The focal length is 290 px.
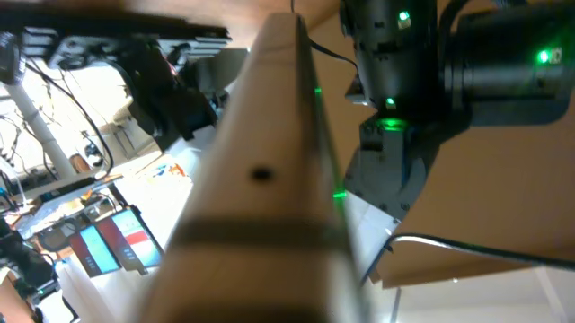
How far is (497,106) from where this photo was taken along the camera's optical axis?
18.2 centimetres

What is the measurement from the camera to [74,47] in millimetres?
318

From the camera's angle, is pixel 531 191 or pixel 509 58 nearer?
pixel 509 58

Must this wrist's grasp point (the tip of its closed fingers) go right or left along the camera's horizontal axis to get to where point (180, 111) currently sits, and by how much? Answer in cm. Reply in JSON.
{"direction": "left", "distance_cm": 13.8}

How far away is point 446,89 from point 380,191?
0.09 m

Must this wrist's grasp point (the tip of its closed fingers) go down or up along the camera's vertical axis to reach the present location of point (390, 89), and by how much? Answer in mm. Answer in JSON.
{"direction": "up", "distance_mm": 86}

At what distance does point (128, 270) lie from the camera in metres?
1.92

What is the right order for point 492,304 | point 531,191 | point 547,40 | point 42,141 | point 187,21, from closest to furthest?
point 547,40 < point 187,21 < point 531,191 < point 42,141 < point 492,304

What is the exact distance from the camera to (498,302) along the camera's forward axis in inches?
89.10

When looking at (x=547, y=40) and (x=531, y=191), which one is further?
(x=531, y=191)

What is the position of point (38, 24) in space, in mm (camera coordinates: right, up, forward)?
(-245, 135, 283)

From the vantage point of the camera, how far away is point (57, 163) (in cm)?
135.6

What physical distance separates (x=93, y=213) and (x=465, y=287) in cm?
287.7

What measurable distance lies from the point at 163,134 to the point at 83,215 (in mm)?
2138

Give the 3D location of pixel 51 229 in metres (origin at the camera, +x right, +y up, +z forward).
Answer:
(-1.904, -0.538, 2.321)

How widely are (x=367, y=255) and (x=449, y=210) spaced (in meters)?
0.56

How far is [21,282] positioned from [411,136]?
1017 millimetres

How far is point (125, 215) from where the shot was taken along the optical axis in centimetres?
171.3

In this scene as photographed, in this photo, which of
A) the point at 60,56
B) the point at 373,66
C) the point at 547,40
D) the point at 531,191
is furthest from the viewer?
the point at 531,191

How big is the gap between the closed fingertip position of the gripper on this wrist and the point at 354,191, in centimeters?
15.9

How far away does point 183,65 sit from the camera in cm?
48.1

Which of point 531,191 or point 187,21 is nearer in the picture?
point 187,21

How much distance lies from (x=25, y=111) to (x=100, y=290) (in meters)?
2.86

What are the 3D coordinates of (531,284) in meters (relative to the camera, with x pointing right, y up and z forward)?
(1.768, -0.892, 2.100)

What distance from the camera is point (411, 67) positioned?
0.20 m

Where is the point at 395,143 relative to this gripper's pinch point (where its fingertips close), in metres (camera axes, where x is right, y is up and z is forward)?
(0.075, 0.047, 0.105)

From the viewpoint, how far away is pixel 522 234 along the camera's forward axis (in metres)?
0.67
